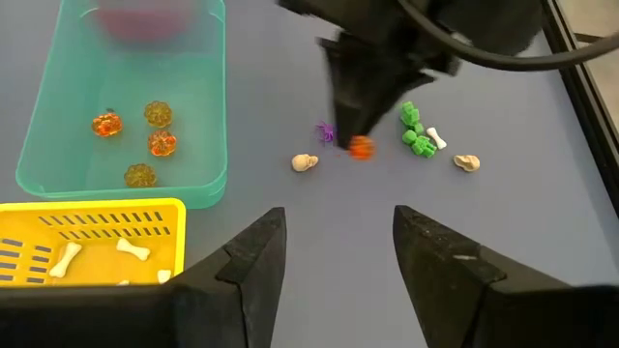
Input: Which side of the white bone near 437,138 is the pale skull near 305,161 not on, right or left?
Output: right
Input: Suppose someone rolled the pale skull near 305,161 directly at the white bone near 437,138. Would it head toward the right or left of the photo?
Output: right
